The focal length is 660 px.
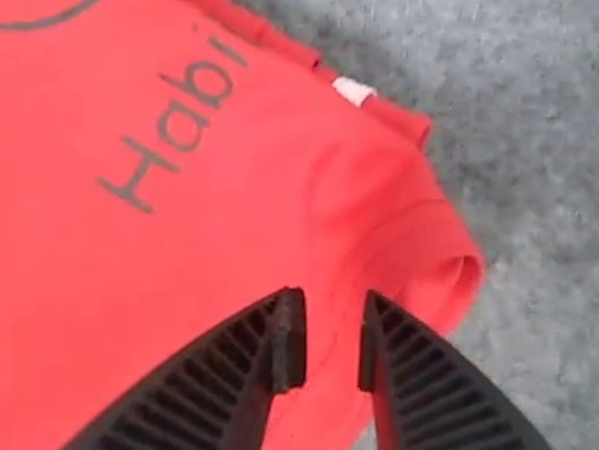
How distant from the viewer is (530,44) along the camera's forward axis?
19.3cm

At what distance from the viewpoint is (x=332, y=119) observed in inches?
7.11

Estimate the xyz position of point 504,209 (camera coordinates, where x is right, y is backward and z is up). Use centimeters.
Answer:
(6.5, -20.5, 0.5)

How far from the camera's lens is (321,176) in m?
0.185

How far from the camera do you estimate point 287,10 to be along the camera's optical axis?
0.627 feet

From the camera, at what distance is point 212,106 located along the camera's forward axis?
0.182 metres

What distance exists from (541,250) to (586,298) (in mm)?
23

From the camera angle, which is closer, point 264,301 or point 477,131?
point 264,301

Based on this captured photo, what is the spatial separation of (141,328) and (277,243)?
0.048 meters

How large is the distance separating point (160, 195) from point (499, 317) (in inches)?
4.49

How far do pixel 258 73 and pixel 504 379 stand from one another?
0.128 metres

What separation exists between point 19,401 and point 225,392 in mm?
123

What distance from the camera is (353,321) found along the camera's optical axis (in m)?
0.191

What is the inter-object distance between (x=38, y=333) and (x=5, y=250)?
26 millimetres

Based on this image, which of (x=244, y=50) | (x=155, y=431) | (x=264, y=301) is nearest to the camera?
(x=155, y=431)

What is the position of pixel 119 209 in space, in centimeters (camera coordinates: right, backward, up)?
(-5.1, -19.0, 0.4)

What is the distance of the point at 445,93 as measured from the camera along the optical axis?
197 mm

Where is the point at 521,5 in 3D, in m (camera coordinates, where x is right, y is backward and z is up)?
(0.066, -0.190, 0.065)

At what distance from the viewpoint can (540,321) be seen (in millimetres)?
214

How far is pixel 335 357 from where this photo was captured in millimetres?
199

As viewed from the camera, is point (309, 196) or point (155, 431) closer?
point (155, 431)

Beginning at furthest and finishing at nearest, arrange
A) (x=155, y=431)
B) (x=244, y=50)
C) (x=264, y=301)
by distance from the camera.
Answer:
(x=244, y=50) → (x=264, y=301) → (x=155, y=431)

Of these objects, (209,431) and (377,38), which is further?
(377,38)
